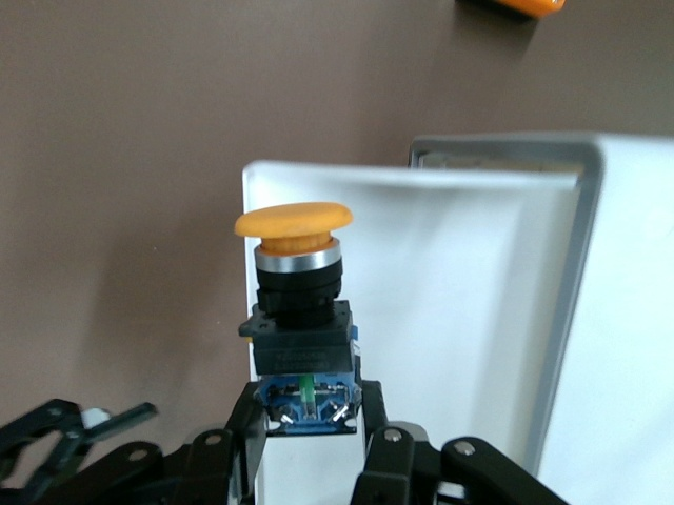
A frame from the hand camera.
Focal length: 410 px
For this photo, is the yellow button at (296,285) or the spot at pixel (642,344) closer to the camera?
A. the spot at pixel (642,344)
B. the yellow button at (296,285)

B.

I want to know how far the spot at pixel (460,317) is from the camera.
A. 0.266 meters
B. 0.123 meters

A.

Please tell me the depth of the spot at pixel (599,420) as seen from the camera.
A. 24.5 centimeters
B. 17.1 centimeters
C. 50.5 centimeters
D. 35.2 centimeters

A.

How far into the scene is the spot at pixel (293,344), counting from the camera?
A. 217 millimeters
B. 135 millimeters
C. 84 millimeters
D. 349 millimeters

B.

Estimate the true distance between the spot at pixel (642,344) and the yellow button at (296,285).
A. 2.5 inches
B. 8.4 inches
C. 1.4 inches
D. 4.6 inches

B.

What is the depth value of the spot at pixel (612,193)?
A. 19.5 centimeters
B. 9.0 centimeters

A.

